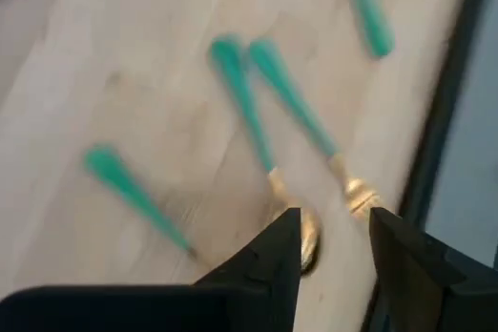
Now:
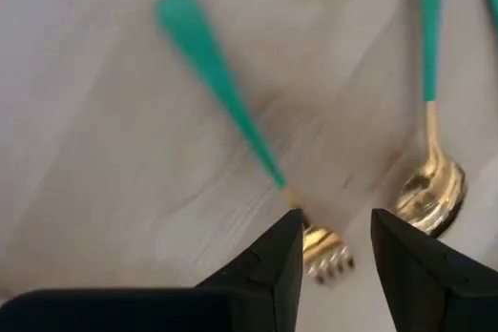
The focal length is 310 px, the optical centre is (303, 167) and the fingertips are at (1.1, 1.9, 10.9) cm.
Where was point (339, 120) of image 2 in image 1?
[219, 196]
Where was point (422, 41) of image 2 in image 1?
[254, 136]
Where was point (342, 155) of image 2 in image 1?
[229, 217]
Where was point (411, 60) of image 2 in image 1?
[252, 149]
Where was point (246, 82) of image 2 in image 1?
[153, 187]
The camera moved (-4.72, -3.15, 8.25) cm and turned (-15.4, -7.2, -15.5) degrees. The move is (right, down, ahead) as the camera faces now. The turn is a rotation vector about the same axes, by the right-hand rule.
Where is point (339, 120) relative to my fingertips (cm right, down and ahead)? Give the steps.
In image 1: (219, 196)
Lens distortion: small
Corrected for the turn = (219, 196) rotated by (15.4, 7.2, 15.5) degrees = (265, 95)
Parallax in x = 265 - 339 = -74 px
Pixels from centre = 265 - 303 = -38 px
Depth = (focal length * move right - pixels from centre * move ahead) / parallax = (310 * (-4.72) - (-38) * 8.25) / (-74) = (-1463.2 - (-313.5)) / (-74) = -1149.7 / (-74) = 15.5 cm
Right of the camera = (x - centre x) * depth / focal length = (339 - 303) * 15.5 / 310 = 1.8 cm
Down from the camera = (y - centre y) * depth / focal length = (120 - 167) * 15.5 / 310 = -2.4 cm
Offset = (right, down, depth) - fingertips = (1.8, -2.4, 15.5) - (1.1, 1.9, 10.9) = (0.7, -4.3, 4.6) cm
If I closed now, would that point be between the fingertips? no
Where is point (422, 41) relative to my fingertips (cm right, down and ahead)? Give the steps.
In image 1: (254, 136)
Lens distortion: small
Corrected for the turn = (254, 136) rotated by (15.4, 7.2, 15.5) degrees = (313, 41)
Parallax in x = 313 - 422 = -109 px
Pixels from centre = 313 - 303 = 10 px
Depth = (focal length * move right - pixels from centre * move ahead) / parallax = (310 * (-4.72) - 10 * 8.25) / (-109) = (-1463.2 - 82.5) / (-109) = -1545.7 / (-109) = 14.2 cm
Right of the camera = (x - centre x) * depth / focal length = (422 - 303) * 14.2 / 310 = 5.5 cm
Down from the camera = (y - centre y) * depth / focal length = (41 - 167) * 14.2 / 310 = -5.8 cm
Offset = (right, down, depth) - fingertips = (5.5, -5.8, 14.2) - (1.1, 1.9, 10.9) = (4.4, -7.7, 3.3) cm
If I closed now, would that point be between the fingertips? no
